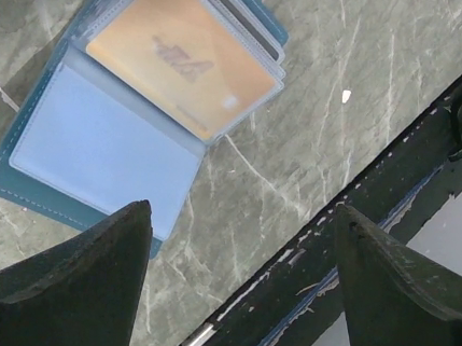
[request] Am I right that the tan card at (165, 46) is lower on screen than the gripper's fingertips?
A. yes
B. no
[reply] B
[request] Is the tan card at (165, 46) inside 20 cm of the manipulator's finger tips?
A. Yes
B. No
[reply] A
